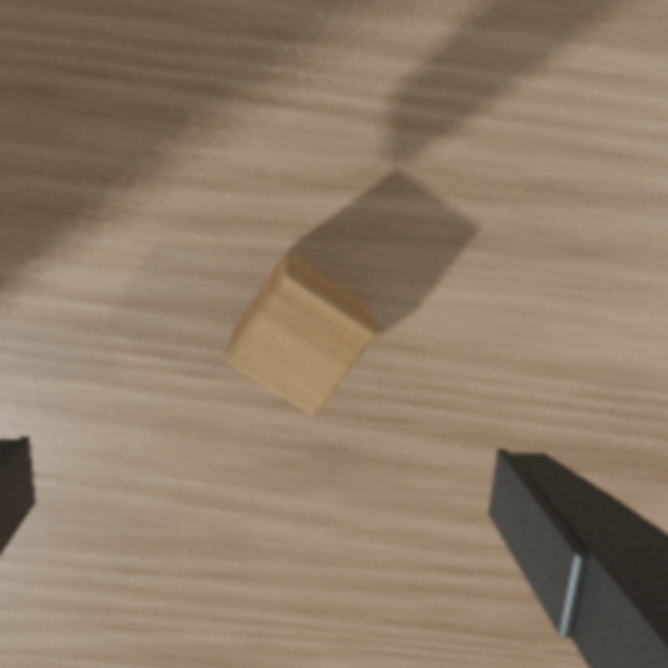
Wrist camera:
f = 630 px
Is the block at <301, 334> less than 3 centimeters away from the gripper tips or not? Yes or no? No.
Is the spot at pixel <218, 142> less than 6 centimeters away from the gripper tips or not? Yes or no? No.
